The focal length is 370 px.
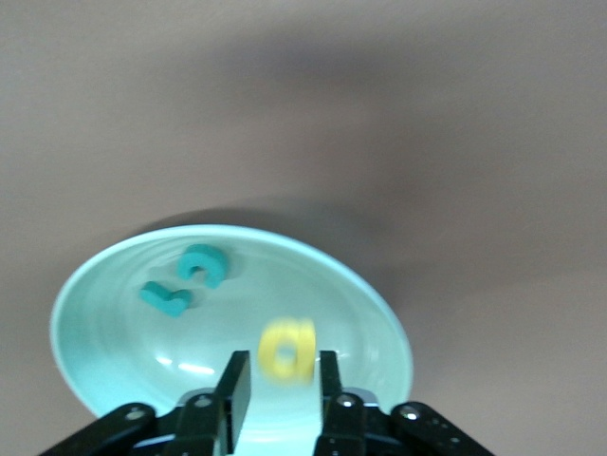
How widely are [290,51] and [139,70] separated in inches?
2.46

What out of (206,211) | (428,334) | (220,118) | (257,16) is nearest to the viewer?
(257,16)

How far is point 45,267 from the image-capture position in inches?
8.00

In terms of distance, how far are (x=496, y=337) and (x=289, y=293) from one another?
125mm

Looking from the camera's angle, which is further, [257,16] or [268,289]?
[268,289]

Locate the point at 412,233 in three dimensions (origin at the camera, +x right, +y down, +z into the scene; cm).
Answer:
(5.2, 0.1, 18.2)

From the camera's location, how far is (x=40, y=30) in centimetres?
14.3

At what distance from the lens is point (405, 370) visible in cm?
19.5

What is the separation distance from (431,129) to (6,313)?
26.3 centimetres

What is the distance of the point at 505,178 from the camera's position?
16.6 centimetres

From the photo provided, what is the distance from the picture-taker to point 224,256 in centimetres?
19.0

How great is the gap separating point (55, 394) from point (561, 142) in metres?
0.345

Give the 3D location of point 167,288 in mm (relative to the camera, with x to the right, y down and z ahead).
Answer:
(-78, 31, 204)

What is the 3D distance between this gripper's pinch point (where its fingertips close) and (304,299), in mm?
46

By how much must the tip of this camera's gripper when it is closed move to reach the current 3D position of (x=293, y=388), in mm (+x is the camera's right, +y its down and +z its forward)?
(2, 40, 77)

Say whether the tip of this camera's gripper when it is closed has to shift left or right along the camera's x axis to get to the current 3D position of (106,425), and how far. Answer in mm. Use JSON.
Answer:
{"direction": "left", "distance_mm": 46}

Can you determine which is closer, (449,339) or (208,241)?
(208,241)

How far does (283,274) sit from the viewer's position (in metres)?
0.192

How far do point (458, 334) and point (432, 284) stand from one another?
0.043m

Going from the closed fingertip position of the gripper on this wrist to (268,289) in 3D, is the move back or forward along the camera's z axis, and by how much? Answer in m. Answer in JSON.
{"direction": "forward", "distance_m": 0.035}

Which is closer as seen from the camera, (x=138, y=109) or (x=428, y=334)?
(x=138, y=109)

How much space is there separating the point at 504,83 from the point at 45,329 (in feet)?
0.928

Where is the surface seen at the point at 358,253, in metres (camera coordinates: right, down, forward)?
(0.027, 0.011, 0.190)

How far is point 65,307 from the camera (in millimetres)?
185

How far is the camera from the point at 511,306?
202mm

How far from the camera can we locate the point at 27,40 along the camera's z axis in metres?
0.145

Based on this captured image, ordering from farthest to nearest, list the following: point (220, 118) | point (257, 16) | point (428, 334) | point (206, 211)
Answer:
point (428, 334)
point (206, 211)
point (220, 118)
point (257, 16)
